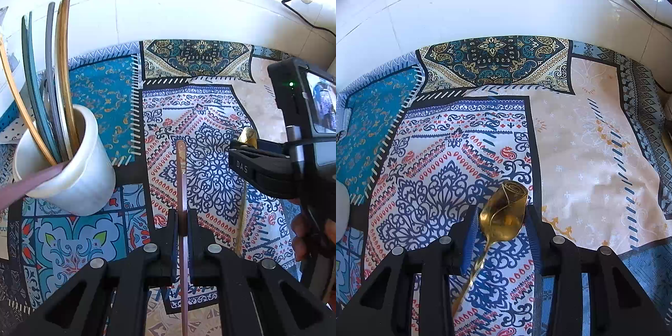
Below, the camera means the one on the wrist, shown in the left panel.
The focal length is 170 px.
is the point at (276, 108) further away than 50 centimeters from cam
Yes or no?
no
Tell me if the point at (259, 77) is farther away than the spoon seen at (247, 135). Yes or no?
yes
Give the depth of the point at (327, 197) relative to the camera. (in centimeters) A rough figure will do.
6
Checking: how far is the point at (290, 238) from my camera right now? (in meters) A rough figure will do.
0.17
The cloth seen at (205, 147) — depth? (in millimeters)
228
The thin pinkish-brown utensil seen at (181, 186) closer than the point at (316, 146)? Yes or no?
no
